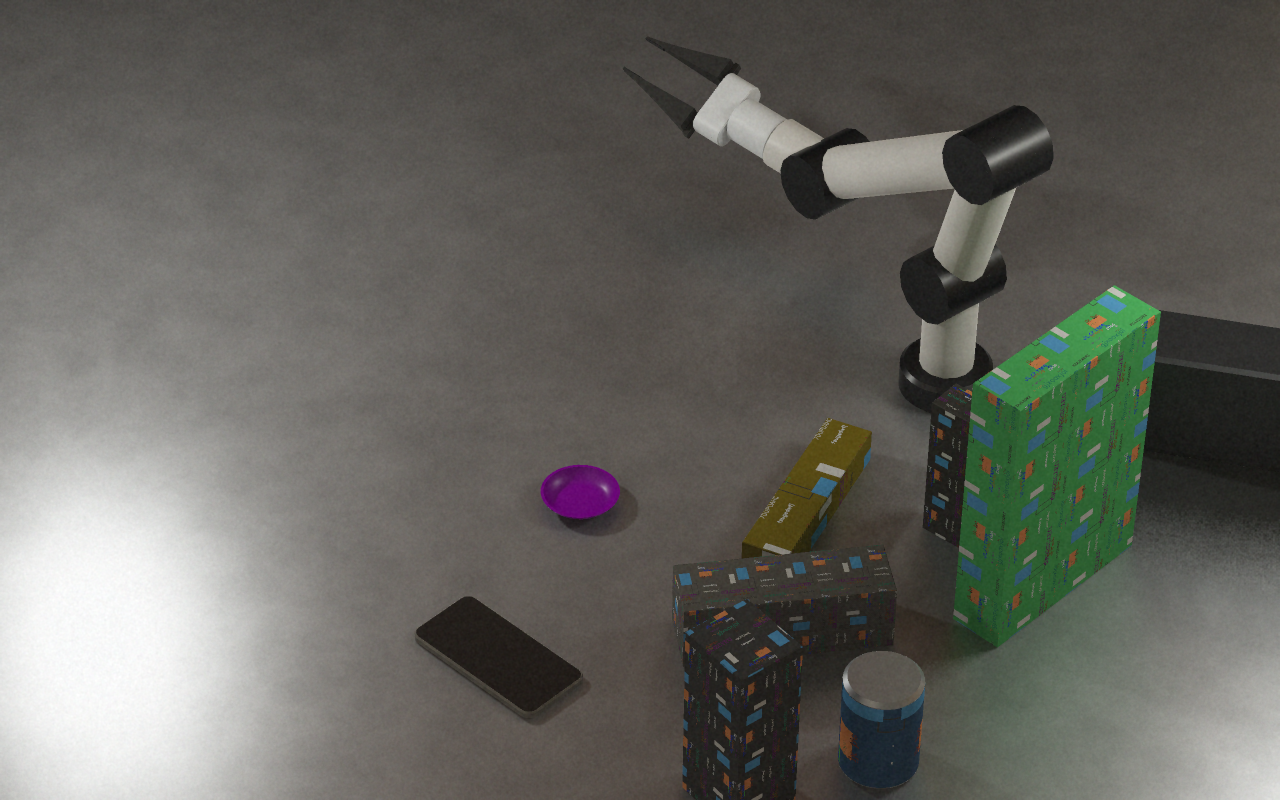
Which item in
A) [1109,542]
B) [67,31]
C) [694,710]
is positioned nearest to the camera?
[694,710]

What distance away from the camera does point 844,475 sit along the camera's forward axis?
3655 mm

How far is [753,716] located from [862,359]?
68.7cm

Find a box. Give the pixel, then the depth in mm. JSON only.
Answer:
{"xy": [796, 596], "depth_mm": 3468}

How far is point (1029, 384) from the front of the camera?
11.012ft

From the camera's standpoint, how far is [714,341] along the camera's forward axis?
3863mm

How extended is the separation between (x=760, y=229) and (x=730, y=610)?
824mm

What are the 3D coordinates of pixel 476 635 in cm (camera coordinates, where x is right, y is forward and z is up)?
(-15.4, 351.7, -22.2)

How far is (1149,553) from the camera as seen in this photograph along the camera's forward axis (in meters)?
3.62

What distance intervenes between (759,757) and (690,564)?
0.27 m

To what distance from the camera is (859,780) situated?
3376 millimetres

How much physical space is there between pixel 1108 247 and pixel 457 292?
2.292 ft

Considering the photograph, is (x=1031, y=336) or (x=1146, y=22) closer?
(x=1031, y=336)

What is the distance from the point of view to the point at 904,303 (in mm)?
3913

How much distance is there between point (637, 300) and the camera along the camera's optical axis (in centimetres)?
391.4

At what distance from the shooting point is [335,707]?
3.46 metres

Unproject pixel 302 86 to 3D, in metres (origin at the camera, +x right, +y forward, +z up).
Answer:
(-0.381, 4.202, 0.354)

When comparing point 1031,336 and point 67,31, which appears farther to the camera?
point 67,31
